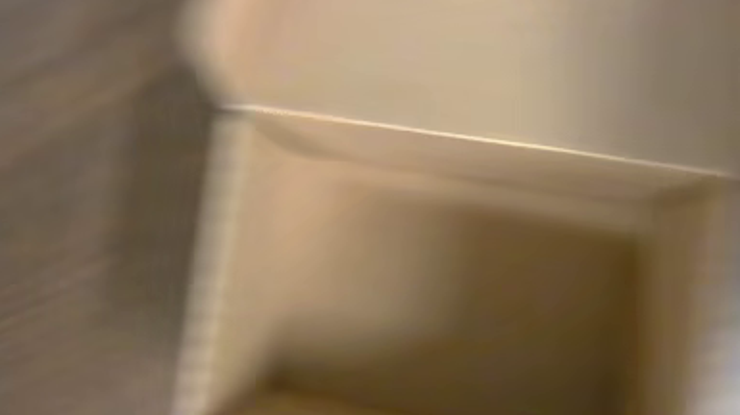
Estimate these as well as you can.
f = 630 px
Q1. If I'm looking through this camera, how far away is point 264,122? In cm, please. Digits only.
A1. 26.7

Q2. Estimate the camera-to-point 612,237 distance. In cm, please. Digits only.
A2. 31.8

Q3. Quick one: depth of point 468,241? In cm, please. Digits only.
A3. 33.2

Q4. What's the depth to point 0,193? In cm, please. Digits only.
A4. 38.8

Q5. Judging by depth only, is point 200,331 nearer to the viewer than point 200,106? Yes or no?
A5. yes

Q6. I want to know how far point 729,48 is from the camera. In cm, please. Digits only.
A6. 24.3

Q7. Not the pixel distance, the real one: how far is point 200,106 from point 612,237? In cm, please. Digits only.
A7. 23.8

